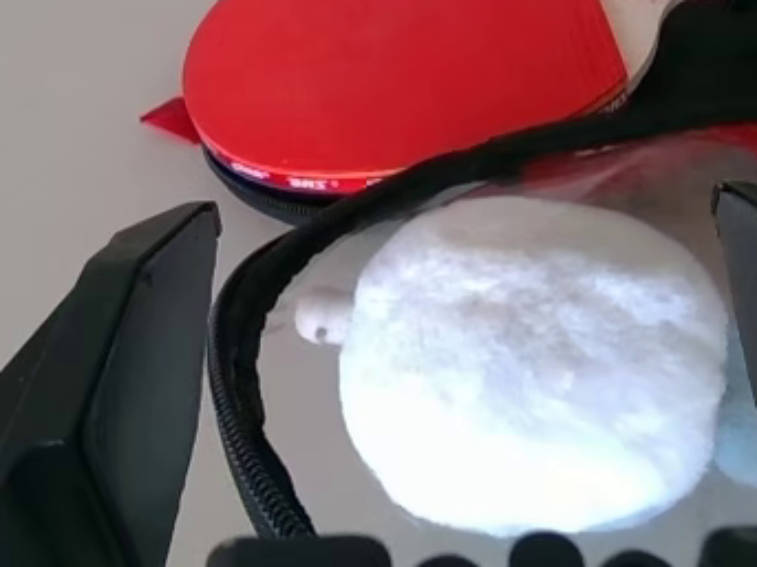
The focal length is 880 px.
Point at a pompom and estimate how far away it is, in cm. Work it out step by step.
Pixel: (535, 362)
Edge pixels: (488, 196), (582, 532)
Apparent span = sqrt((582 - 488)^2 + (532 - 196)^2) = 349 px
Physical span ≈ 7.6 cm
Depth = focal length * physical span / apparent span = 880 * 7.6 / 349 = 19.2 cm
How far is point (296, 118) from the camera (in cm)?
28.8
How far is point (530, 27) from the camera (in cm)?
29.2
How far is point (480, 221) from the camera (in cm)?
20.3
